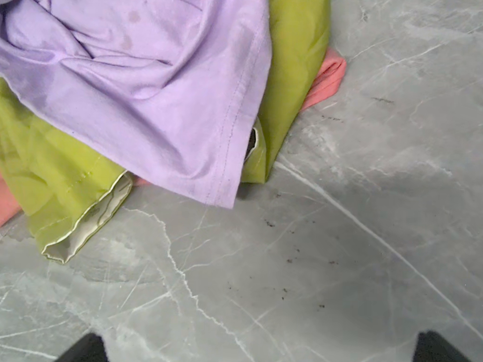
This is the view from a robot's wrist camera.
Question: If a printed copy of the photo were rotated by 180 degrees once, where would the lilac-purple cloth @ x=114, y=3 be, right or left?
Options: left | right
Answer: right

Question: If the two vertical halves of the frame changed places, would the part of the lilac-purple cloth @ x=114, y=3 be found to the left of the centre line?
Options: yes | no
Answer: no

